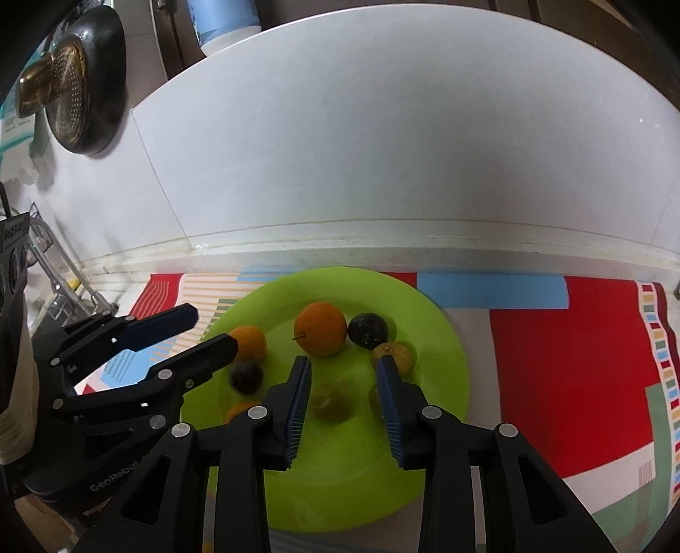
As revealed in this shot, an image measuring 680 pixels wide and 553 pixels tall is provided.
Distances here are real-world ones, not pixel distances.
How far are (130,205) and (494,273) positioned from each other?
17.79 inches

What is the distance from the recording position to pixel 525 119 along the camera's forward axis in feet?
0.42

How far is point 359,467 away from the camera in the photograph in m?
0.13

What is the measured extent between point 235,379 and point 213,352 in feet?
0.17

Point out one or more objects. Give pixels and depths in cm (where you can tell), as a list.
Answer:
- hanging pan [85,85]
- white tiled wall [383,149]: 17.9 cm
- faucet [55,272]
- lime green plate [442,340]: 17.7 cm
- blurred yellow-green fruit [332,402]: 16.1 cm
- colourful mat [553,362]: 15.6 cm

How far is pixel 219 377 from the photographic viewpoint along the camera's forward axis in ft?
0.63

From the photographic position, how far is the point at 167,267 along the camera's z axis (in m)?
0.31

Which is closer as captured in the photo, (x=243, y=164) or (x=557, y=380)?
(x=557, y=380)

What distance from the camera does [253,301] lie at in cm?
23.9

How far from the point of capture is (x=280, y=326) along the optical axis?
8.99 inches

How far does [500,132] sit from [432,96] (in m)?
0.06

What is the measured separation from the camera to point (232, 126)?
178 millimetres

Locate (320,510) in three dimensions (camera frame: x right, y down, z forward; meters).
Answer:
(-0.013, 0.125, 0.112)

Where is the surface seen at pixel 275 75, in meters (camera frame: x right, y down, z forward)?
(-0.052, -0.165, 0.142)

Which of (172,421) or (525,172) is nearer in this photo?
(172,421)

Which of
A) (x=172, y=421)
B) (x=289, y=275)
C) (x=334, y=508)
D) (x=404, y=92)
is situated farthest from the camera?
(x=289, y=275)

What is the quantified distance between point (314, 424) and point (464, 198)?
8.28 inches

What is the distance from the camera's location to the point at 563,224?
0.18 m
